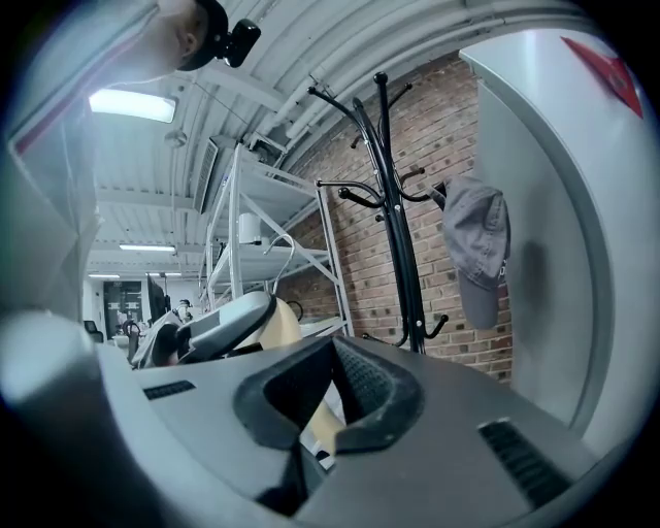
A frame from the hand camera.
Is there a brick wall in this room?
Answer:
Yes, there is.
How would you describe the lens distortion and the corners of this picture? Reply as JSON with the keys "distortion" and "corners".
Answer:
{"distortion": "strong fisheye curve", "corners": "dark"}
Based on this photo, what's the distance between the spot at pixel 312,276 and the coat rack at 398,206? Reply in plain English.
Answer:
The actual distance between the spot at pixel 312,276 and the coat rack at 398,206 is close to 100.1 centimeters.
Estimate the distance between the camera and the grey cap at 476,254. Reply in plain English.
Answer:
The camera is separated from the grey cap at 476,254 by 18.4 centimeters.
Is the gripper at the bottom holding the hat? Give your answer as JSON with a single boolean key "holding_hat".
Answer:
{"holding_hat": false}
